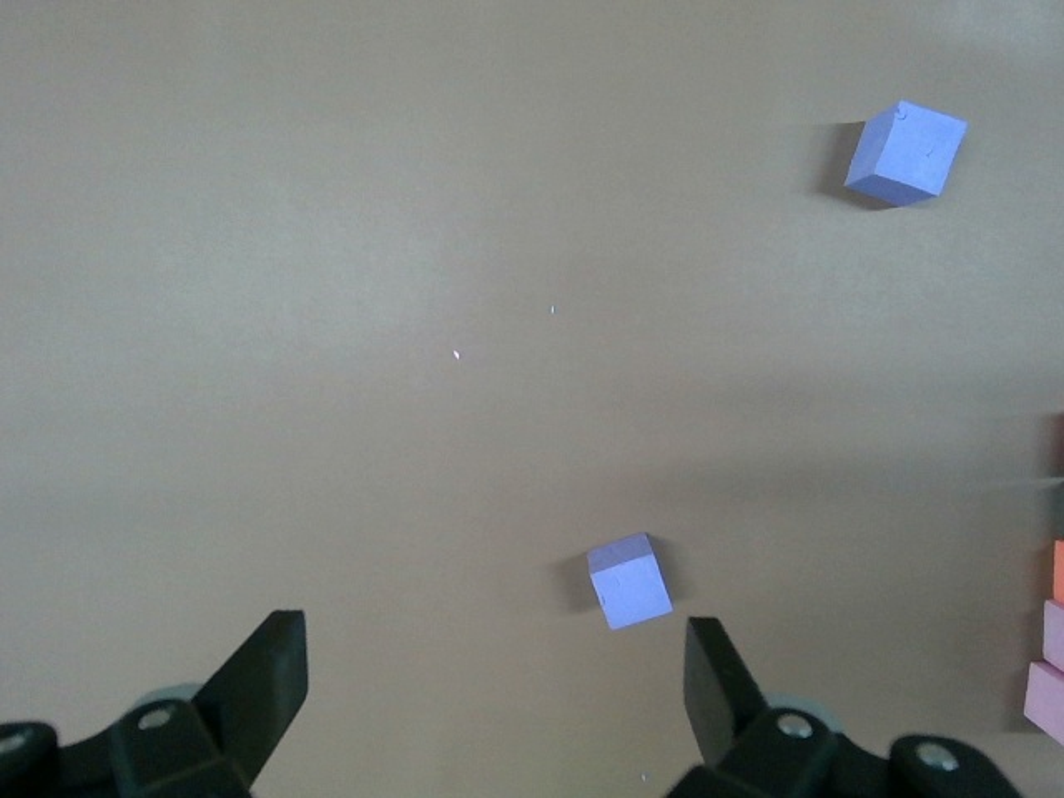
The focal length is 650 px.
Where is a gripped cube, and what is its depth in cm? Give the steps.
Location: (906, 148)
Opposite edges: (860, 138), (947, 169)
Size in pixels = √((947 − 860)² + (169 − 138)²) = 92 px
Actual size ≈ 7.9 cm
Depth = focal length × actual size / size in pixels = 650 × 7.9 / 92 = 55.8 cm
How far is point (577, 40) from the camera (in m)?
0.579
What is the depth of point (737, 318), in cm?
61.0
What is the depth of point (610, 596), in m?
0.587
